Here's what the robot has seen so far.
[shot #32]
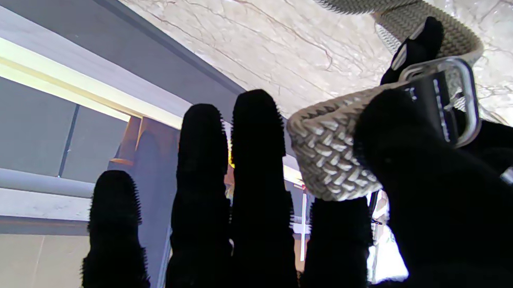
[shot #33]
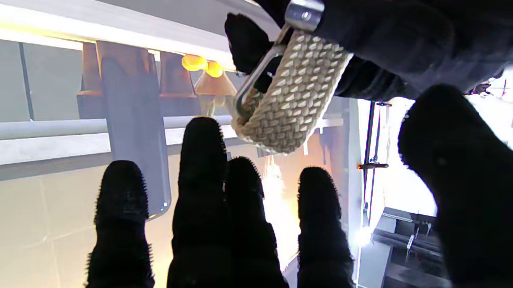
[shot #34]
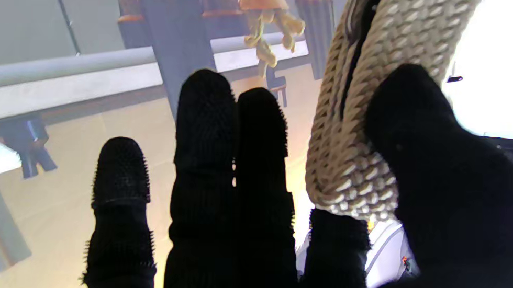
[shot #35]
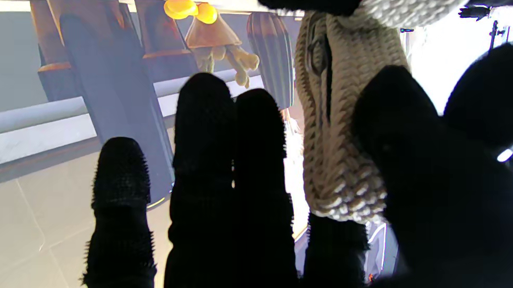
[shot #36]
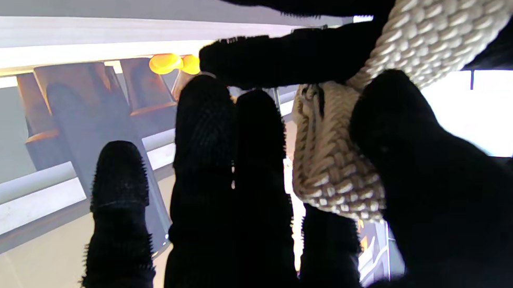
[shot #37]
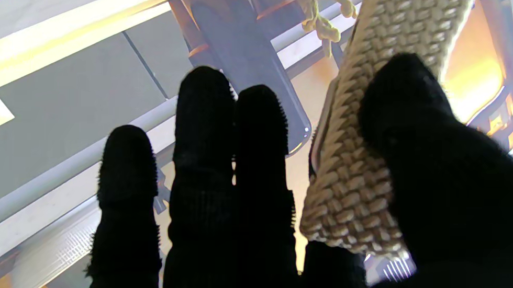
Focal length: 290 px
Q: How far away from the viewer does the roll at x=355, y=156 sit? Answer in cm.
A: 8.8
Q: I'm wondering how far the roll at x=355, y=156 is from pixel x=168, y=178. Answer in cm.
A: 28.1
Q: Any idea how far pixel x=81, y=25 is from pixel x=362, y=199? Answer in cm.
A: 33.2
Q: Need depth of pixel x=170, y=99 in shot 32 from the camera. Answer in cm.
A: 43.5
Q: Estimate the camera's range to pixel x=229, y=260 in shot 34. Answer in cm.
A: 8.4
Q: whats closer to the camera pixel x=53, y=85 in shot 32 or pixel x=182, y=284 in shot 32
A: pixel x=182, y=284 in shot 32
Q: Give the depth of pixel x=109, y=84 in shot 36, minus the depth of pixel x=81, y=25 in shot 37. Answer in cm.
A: 5.3
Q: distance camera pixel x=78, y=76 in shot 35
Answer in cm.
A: 30.5
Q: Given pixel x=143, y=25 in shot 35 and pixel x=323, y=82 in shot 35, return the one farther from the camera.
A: pixel x=143, y=25 in shot 35
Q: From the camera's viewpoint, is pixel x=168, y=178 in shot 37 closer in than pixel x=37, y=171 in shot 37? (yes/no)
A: no
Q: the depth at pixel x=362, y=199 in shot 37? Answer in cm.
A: 8.7
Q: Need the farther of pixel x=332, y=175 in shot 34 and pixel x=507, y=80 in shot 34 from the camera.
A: pixel x=507, y=80 in shot 34
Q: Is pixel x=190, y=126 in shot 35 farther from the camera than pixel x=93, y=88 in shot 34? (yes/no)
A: no
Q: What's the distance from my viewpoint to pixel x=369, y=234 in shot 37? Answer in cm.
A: 8.7
